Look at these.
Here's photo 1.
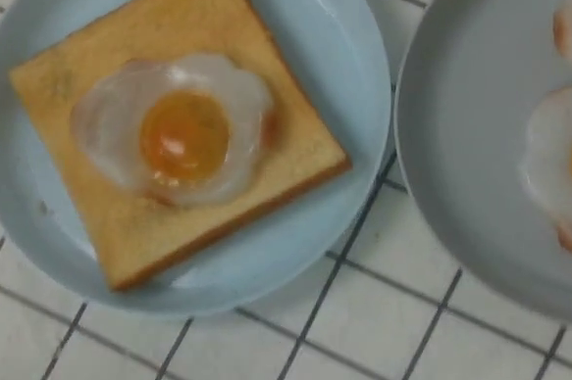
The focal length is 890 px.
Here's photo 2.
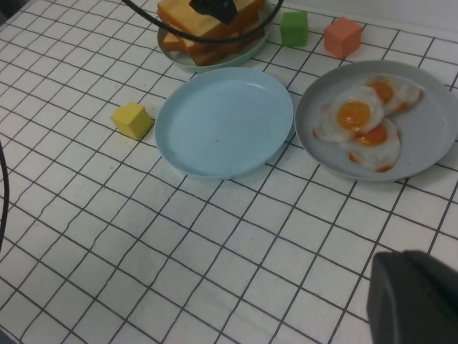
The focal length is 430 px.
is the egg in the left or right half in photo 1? left
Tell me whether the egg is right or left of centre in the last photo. right
